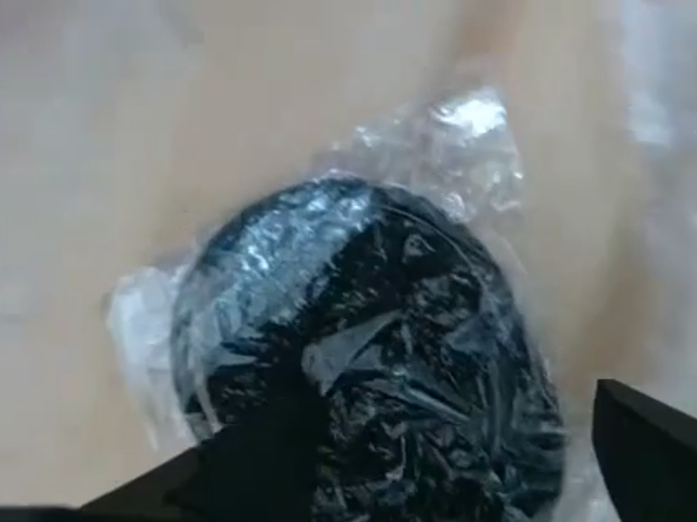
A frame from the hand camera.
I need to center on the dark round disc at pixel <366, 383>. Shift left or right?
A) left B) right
A
